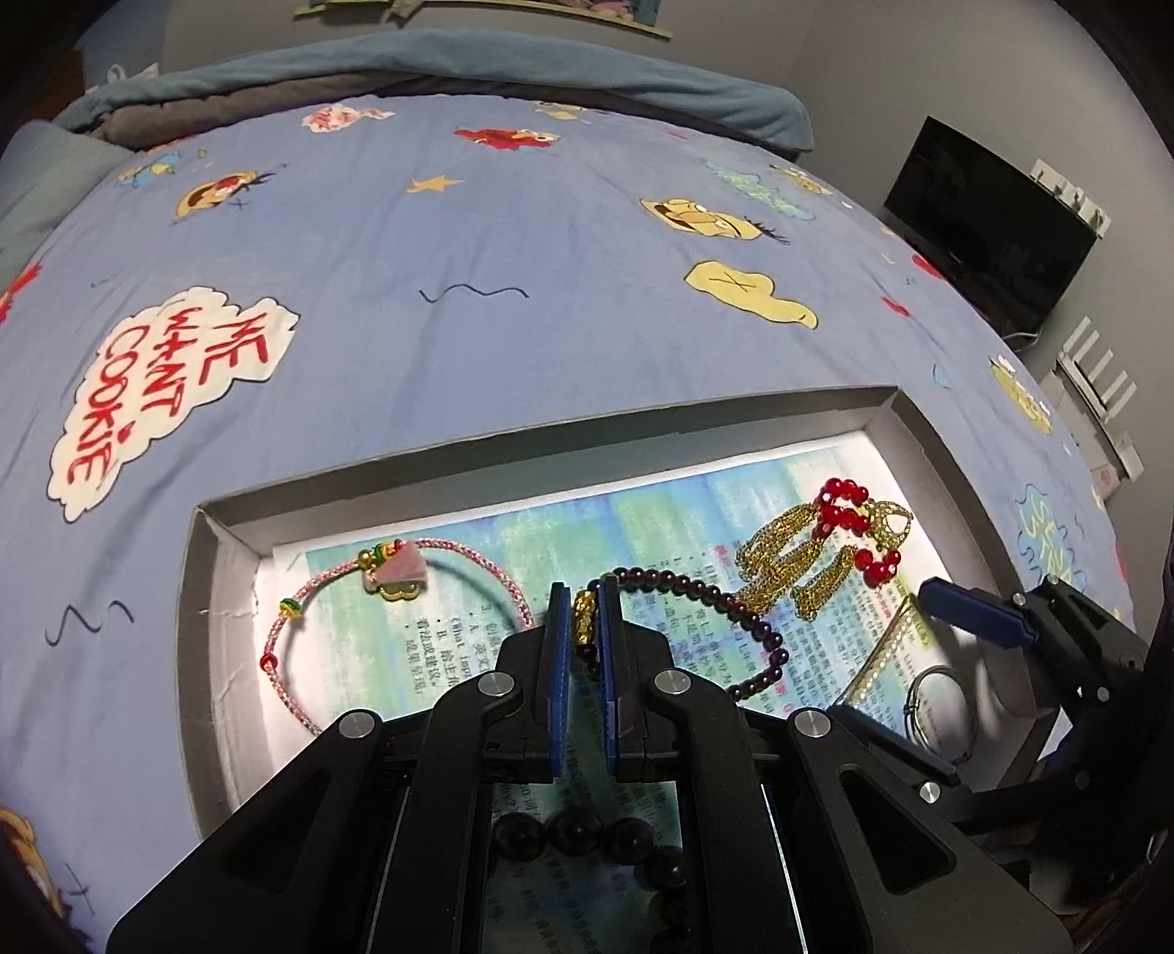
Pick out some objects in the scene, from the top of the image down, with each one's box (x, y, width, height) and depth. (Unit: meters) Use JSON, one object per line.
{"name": "gray cardboard box", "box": [177, 387, 874, 449], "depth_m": 0.116}
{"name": "printed paper sheet", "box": [274, 434, 671, 520], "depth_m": 0.112}
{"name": "gold chain tassel jewelry", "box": [735, 503, 84, 75], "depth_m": 0.161}
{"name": "pink braided bracelet", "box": [260, 538, 275, 197], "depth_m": 0.108}
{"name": "gold chain tassel jewelry", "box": [736, 539, 88, 75], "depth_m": 0.152}
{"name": "gold chain tassel jewelry", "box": [790, 545, 67, 77], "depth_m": 0.150}
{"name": "black bead bracelet", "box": [580, 567, 210, 135], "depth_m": 0.142}
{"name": "black bead bracelet", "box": [490, 806, 199, 148], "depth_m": 0.090}

